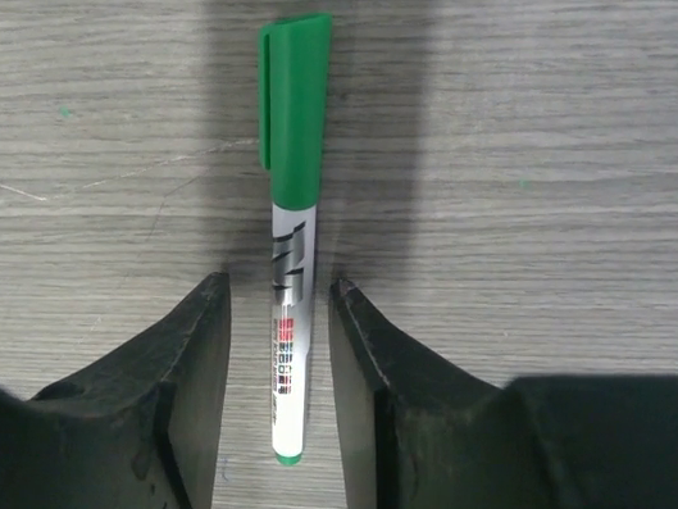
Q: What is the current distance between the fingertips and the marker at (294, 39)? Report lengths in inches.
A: 2.7 inches.
